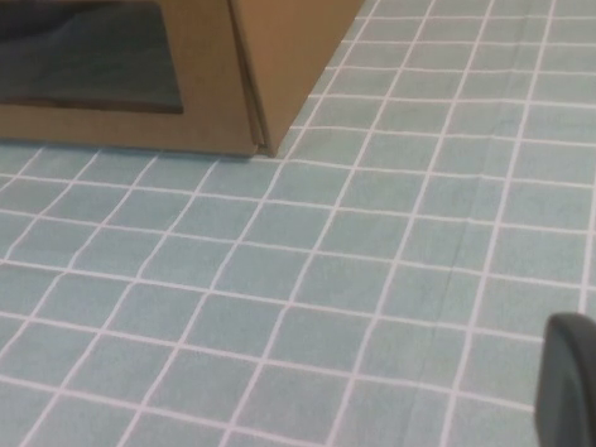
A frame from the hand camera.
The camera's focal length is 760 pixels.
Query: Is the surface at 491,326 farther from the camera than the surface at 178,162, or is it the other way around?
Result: The surface at 178,162.
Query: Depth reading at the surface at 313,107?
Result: Roughly 22.2 inches.
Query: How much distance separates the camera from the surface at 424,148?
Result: Roughly 19.8 inches.
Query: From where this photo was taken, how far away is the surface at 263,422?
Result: Roughly 14.1 inches.
